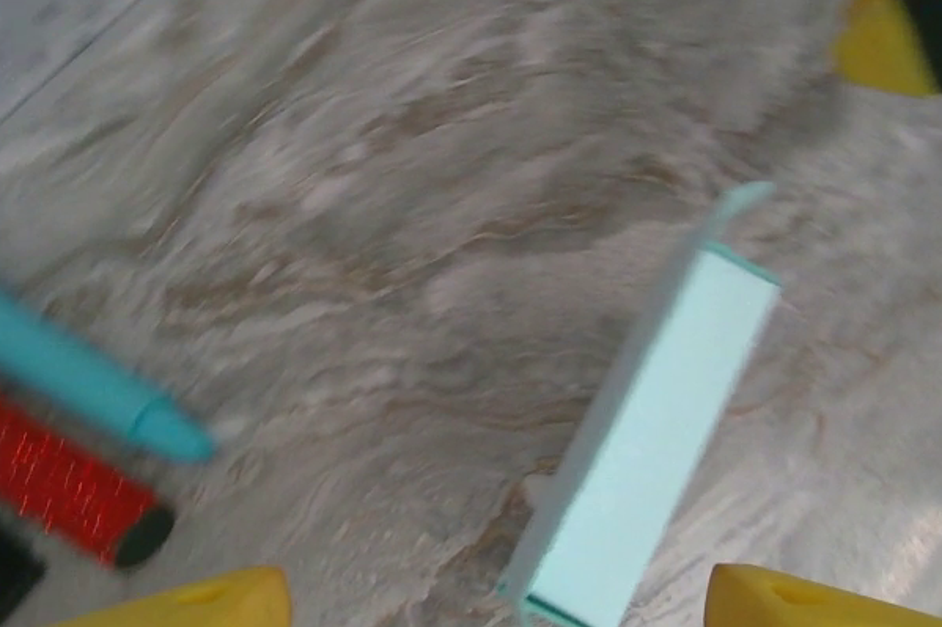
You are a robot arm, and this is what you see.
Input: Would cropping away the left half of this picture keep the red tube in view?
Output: no
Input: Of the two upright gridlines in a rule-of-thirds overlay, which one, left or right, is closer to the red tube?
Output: left
